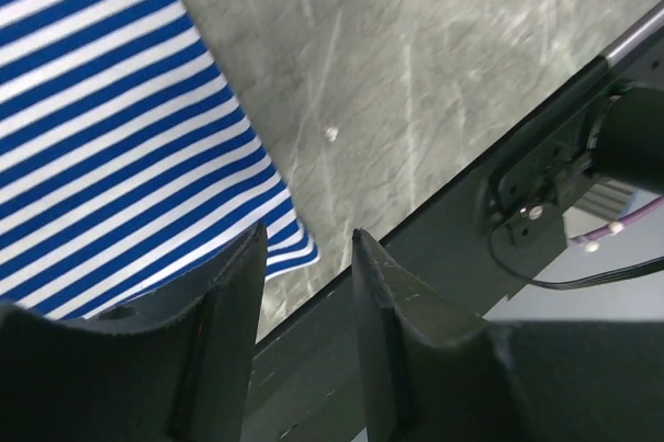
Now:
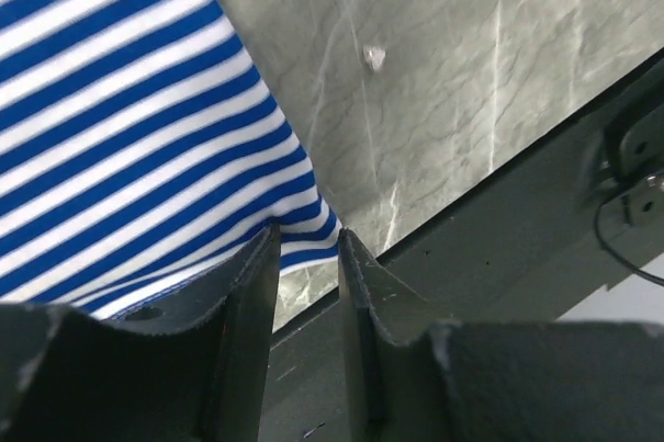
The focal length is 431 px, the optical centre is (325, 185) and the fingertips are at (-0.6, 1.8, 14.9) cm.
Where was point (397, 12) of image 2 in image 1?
[344, 105]
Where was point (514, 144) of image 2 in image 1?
[427, 189]
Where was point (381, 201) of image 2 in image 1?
[337, 233]
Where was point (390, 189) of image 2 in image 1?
[343, 224]
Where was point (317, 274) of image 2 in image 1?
[292, 292]
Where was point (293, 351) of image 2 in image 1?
[273, 358]
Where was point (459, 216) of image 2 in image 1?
[393, 243]
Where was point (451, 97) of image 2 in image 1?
[382, 158]
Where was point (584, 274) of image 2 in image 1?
[489, 288]
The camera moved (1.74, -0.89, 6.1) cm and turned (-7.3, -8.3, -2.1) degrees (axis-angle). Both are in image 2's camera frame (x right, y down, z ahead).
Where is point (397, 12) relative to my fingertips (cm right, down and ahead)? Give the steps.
Same point in image 1: (344, 105)
Lens distortion: small
With the camera's turn undone = (344, 105) rotated by (7.3, 8.3, 2.1) degrees = (413, 46)
Disparity in y = 46 - 12 = 34 px
Pixels from centre = 46 - 185 = -139 px
Depth = (focal length * move down - pixels from centre * move ahead) / disparity = (431 * (-0.89) - (-139) * 6.1) / 34 = (-383.59 - (-847.9)) / 34 = 464.31 / 34 = 13.7 cm
Right of the camera = (x - centre x) * depth / focal length = (397 - 325) * 13.7 / 431 = 2.3 cm
Down from the camera = (y - centre y) * depth / focal length = (12 - 185) * 13.7 / 431 = -5.5 cm
Offset = (right, down, depth) - fingertips = (2.3, -5.5, 13.7) - (-0.6, 1.8, 14.9) = (2.9, -7.3, -1.2) cm
Would closing now pinch that exact spot? no
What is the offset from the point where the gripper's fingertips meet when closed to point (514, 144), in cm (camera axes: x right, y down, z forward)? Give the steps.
Same point in image 1: (427, 189)
Lens distortion: small, but the parallax is too slight for a reliable depth
Depth: about 17.4 cm
Right of the camera = (x - centre x) * depth / focal length = (514 - 325) * 17.4 / 431 = 7.6 cm
Down from the camera = (y - centre y) * depth / focal length = (144 - 185) * 17.4 / 431 = -1.7 cm
Offset = (right, down, depth) - fingertips = (7.6, -1.7, 17.4) - (-0.6, 1.8, 14.9) = (8.2, -3.5, 2.5) cm
Would closing now pinch that exact spot? no
